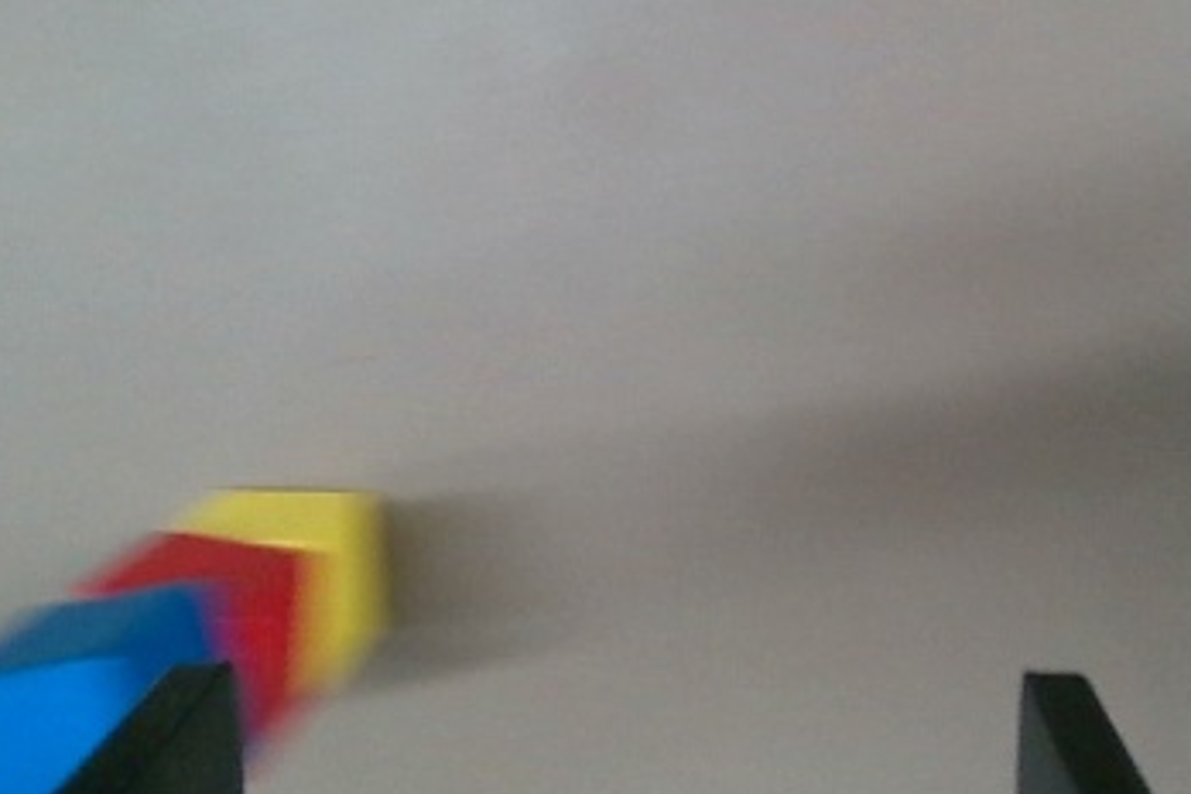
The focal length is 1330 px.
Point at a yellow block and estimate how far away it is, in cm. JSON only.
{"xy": [337, 528], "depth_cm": 41.6}
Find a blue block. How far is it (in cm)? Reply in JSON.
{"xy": [32, 699], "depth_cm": 29.9}
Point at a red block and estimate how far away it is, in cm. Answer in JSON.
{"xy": [248, 580], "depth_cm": 36.9}
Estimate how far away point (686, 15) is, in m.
0.418
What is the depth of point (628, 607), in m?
0.442
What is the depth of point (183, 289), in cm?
44.0
